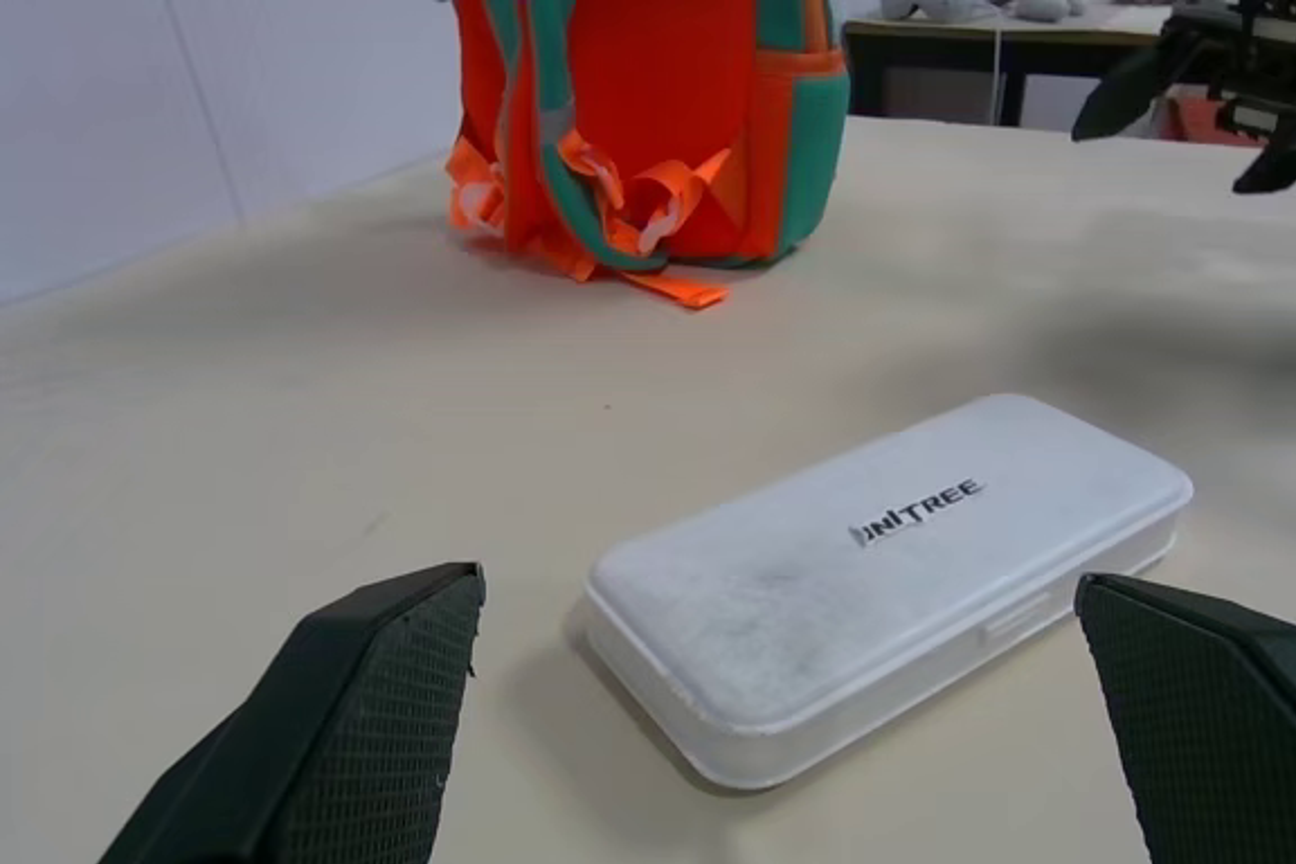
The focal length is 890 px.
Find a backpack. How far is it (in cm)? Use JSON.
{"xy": [658, 169], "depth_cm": 43.0}
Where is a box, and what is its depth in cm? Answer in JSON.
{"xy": [777, 624], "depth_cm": 20.0}
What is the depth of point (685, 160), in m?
0.431
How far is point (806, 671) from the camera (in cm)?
19.0
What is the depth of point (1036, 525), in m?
0.229
